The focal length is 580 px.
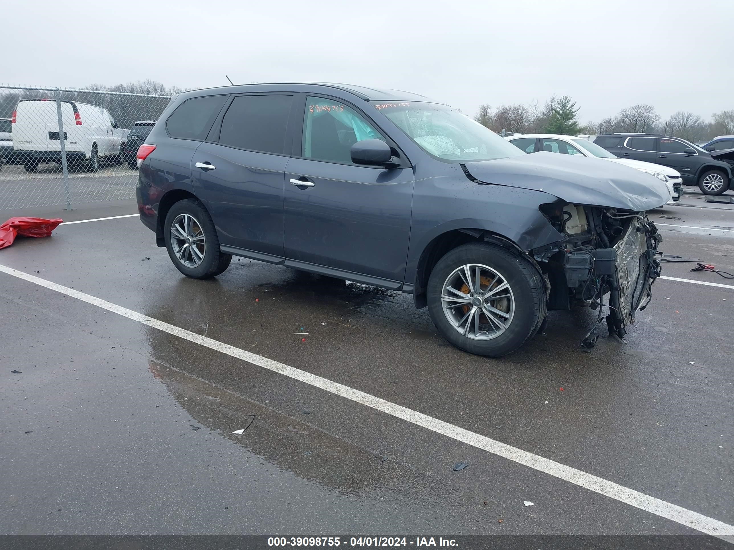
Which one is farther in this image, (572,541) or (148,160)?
(148,160)

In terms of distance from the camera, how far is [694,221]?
11742mm

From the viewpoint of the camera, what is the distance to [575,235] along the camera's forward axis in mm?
4184

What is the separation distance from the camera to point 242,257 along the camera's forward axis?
5887 millimetres

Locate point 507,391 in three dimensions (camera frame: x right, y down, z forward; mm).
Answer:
(921, 764, 3838)

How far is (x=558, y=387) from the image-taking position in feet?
12.8

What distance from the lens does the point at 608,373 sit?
412 centimetres

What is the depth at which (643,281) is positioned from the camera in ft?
15.6

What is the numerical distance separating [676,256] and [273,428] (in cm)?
686

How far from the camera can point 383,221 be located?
455 centimetres

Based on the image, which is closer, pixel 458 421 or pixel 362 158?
pixel 458 421

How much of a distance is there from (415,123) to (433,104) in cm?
77

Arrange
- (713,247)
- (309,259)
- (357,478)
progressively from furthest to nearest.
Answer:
(713,247)
(309,259)
(357,478)

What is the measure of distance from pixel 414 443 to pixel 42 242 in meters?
6.88

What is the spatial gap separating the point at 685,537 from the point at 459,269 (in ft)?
7.41

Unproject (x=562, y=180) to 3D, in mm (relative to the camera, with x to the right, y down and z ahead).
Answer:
(1339, -648, 4000)

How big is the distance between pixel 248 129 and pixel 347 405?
3.07 m

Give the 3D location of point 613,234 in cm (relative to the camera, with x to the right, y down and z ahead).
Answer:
(189, -31, 449)

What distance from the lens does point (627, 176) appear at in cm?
443

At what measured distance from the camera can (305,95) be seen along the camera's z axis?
517 centimetres

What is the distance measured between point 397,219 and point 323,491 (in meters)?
2.29

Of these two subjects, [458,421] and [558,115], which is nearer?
[458,421]

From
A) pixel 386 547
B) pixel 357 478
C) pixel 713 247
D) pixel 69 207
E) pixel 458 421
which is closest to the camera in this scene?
pixel 386 547
